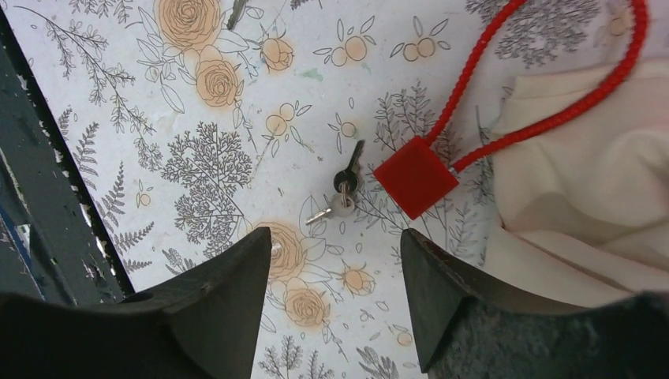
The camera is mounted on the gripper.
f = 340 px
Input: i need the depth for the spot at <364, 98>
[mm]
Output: 187mm
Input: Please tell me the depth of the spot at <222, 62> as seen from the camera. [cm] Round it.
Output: 20cm
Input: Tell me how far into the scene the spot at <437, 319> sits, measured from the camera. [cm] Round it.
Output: 9cm
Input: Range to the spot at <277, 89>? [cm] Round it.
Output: 19cm
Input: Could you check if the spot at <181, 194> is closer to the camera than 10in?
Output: yes
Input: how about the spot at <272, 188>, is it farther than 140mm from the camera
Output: yes
